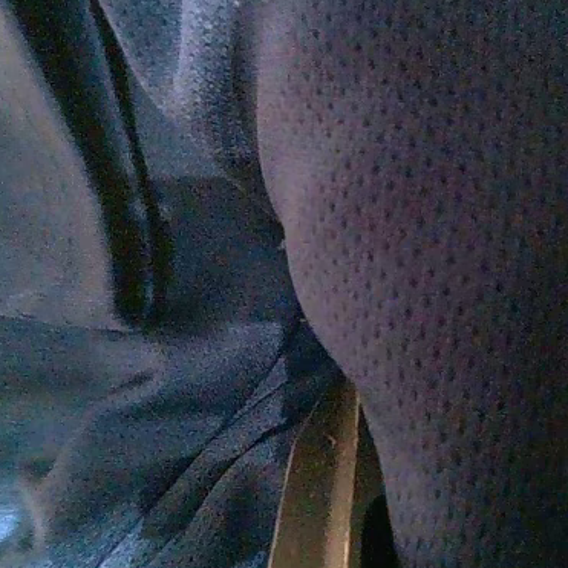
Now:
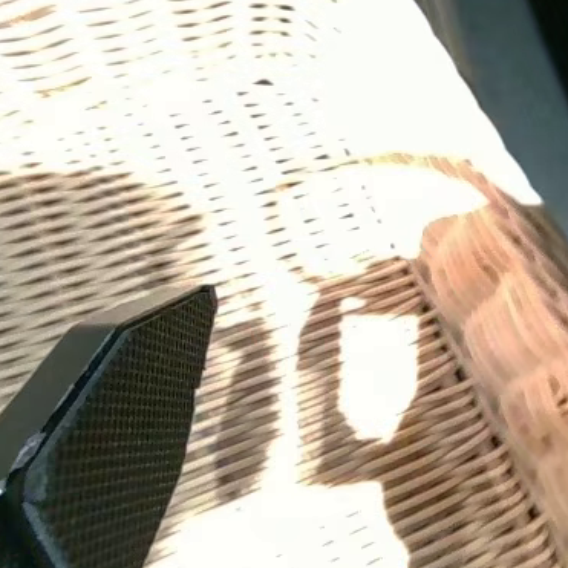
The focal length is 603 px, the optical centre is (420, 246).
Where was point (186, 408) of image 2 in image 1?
on the gripper
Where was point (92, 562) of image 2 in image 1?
on the gripper
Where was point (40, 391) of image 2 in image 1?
on the gripper
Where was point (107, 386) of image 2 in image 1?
on the gripper
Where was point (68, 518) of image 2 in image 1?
on the gripper
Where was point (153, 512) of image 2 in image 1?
on the gripper
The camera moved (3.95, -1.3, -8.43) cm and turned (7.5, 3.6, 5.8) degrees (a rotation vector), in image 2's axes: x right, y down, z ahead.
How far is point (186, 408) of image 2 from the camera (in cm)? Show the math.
In image 1: it moves with the camera, so can't triangulate
Estimated depth ≈ 9.4 cm
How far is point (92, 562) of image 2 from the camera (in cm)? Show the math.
In image 1: it moves with the camera, so can't triangulate
Estimated depth ≈ 6.7 cm
